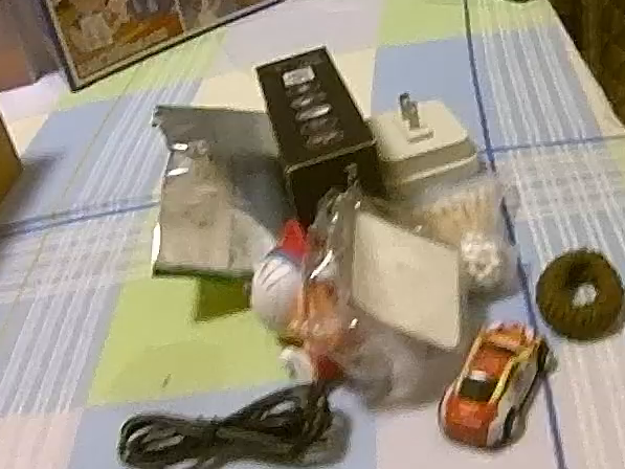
1. Pushing the toy car rightward: does that bring it nearer the image centre?
No
2. If this photo were rotated 180 degrees, which side would the toy car be on, left or right?
Left
